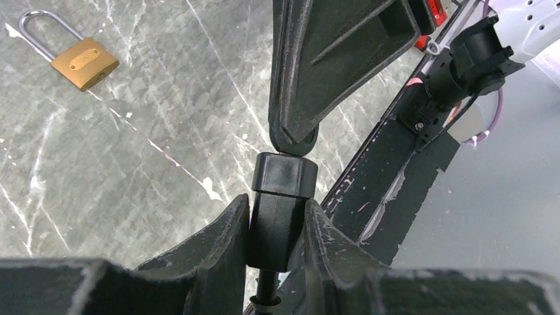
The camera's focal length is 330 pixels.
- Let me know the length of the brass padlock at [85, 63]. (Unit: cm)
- approximately 12.4 cm
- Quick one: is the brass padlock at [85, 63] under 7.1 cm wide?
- yes
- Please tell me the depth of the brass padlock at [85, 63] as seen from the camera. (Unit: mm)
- approximately 385 mm
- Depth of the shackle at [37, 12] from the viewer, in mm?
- approximately 398 mm
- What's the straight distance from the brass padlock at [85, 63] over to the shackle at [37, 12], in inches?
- approximately 3.7 in
